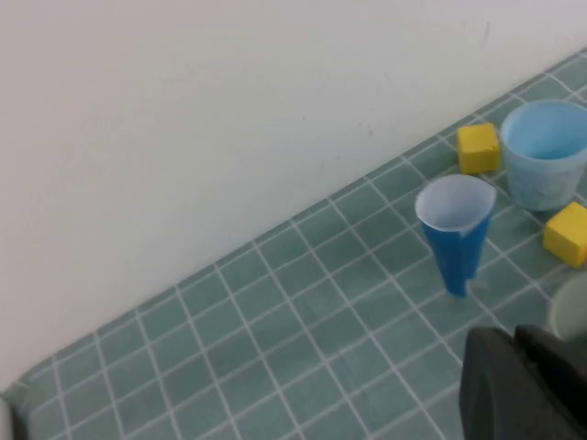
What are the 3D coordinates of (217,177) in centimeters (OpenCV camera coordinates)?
(-7.7, -4.7, 54.7)

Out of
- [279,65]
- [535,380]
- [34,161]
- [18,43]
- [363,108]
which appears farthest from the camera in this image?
[363,108]

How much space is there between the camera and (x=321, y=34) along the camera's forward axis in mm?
492

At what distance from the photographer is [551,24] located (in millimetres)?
617

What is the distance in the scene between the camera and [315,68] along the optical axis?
0.51 meters

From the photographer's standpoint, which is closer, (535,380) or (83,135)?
(535,380)

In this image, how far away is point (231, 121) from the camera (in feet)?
1.67

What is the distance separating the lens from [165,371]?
54.6cm

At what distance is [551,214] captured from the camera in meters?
0.54

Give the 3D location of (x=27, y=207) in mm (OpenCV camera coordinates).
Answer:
(-228, -15, 476)

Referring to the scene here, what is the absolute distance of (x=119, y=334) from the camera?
0.59 meters

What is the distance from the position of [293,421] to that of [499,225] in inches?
10.60

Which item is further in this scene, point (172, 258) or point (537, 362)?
point (172, 258)

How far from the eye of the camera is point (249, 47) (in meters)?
0.47

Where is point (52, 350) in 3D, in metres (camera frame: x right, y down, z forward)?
(-0.259, 0.134, 0.598)

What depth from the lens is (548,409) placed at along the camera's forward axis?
0.268ft

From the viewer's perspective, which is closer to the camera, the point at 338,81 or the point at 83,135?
the point at 83,135

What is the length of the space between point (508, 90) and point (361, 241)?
0.26 m

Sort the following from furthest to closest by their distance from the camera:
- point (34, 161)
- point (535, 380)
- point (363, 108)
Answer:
point (363, 108)
point (34, 161)
point (535, 380)

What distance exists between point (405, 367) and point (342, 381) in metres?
0.06

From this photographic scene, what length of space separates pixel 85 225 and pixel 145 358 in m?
0.15

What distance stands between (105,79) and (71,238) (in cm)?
16.3

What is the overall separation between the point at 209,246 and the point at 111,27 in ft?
0.85
